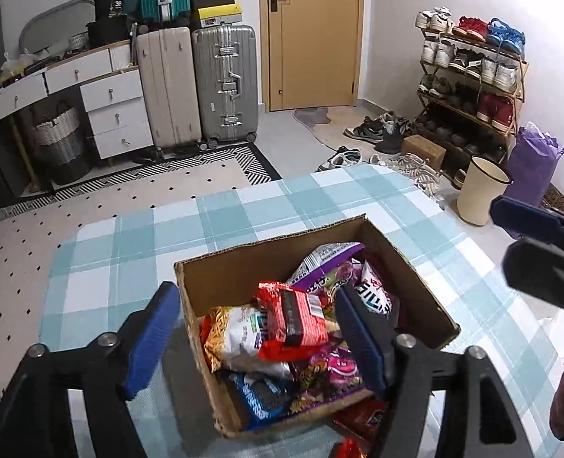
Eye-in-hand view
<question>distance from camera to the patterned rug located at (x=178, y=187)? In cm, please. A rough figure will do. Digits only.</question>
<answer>134</answer>
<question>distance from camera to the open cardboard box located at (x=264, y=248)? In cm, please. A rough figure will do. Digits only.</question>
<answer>27</answer>
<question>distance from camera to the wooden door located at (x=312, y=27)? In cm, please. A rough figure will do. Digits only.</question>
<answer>178</answer>
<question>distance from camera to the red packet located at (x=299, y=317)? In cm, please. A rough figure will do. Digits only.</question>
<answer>22</answer>
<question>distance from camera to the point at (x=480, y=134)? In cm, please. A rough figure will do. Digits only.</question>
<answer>131</answer>
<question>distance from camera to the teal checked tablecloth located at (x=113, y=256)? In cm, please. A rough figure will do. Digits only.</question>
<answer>37</answer>
